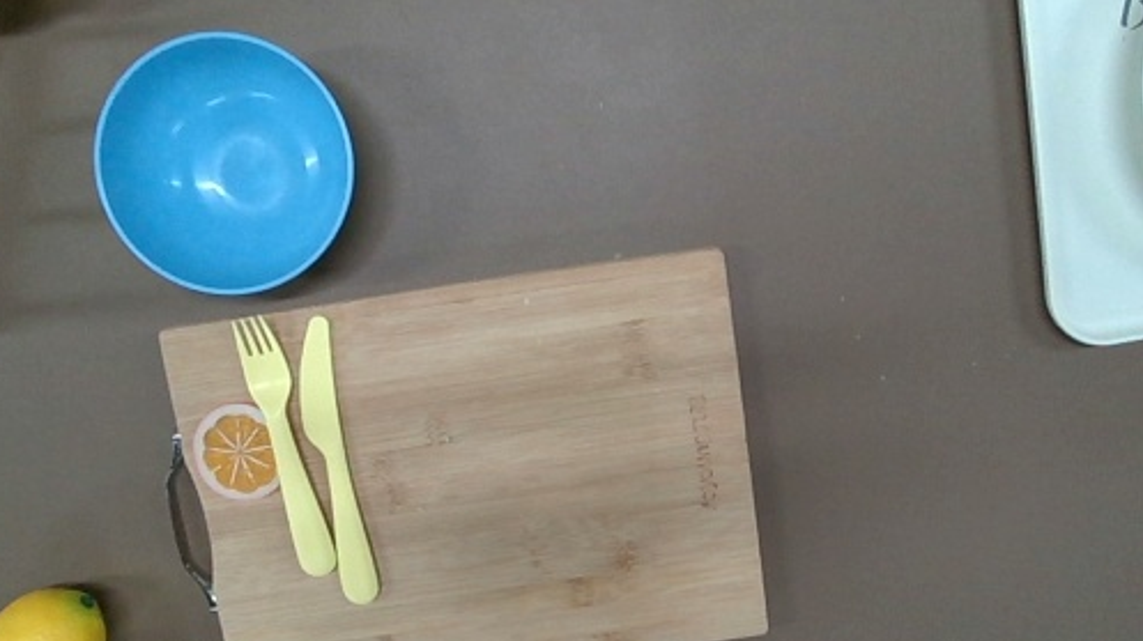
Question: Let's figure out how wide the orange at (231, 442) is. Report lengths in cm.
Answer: 4.7 cm.

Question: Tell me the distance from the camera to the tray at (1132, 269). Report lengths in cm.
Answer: 52.2 cm.

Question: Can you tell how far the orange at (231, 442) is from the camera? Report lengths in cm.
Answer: 51.9 cm.

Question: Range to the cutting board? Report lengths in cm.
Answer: 52.2 cm.

